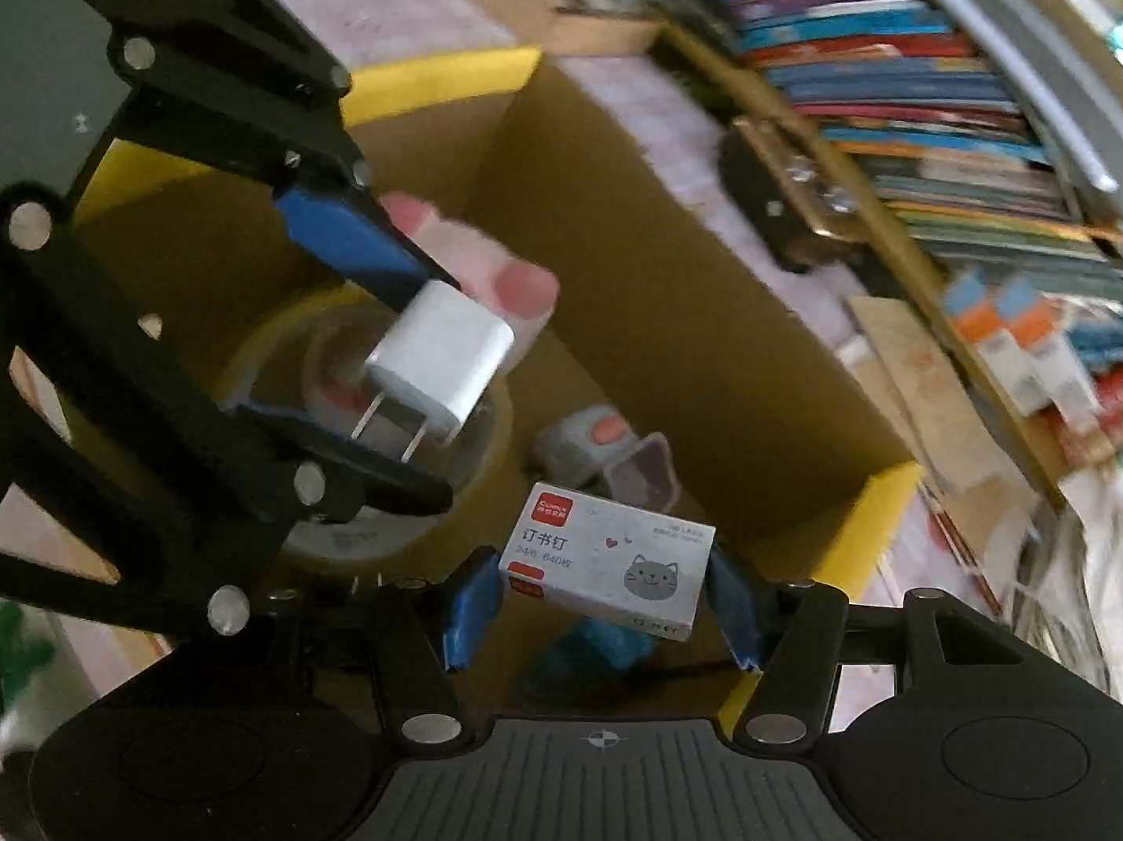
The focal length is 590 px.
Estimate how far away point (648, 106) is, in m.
0.465
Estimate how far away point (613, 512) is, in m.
0.147
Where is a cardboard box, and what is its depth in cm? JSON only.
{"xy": [602, 558], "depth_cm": 13.9}
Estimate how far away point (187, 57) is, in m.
0.070
